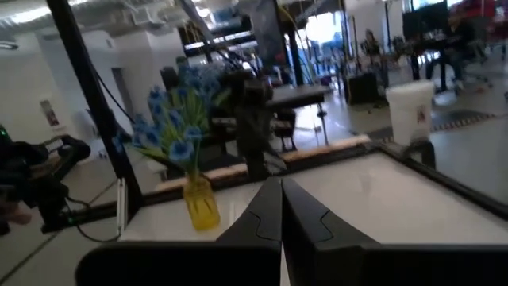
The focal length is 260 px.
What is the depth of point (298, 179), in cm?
70.0
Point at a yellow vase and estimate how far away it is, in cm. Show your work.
Pixel: (198, 194)
Edges: (191, 176), (209, 228)
Span in pixels = sqrt((209 - 191)^2 + (228 - 176)^2) = 55 px
Real span ≈ 12.1 cm
Distance = focal length * real span / span in pixels = 260 * 12.1 / 55 = 57.2 cm
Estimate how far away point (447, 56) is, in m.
4.203
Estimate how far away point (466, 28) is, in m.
4.053
